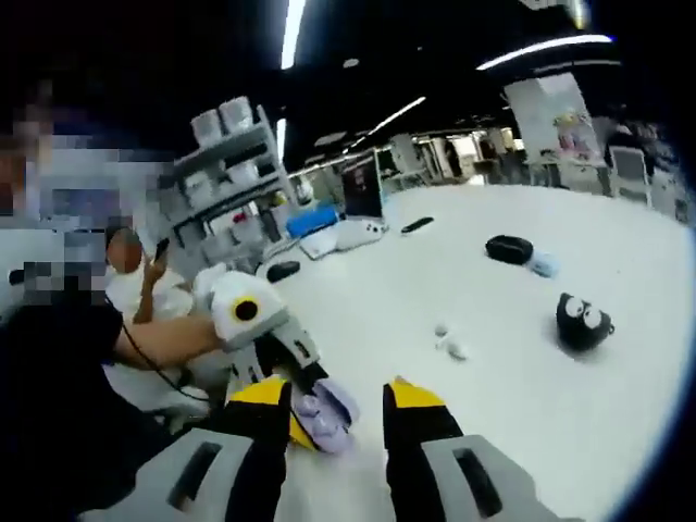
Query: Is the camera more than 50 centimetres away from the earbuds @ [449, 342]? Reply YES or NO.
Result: NO.
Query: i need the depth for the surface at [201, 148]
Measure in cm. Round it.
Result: 160 centimetres.
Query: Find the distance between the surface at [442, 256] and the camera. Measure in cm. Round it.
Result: 40 centimetres.
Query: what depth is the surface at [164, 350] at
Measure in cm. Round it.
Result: 28 centimetres.
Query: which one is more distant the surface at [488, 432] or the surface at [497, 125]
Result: The surface at [497, 125].
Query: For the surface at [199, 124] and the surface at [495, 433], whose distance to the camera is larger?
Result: The surface at [199, 124].
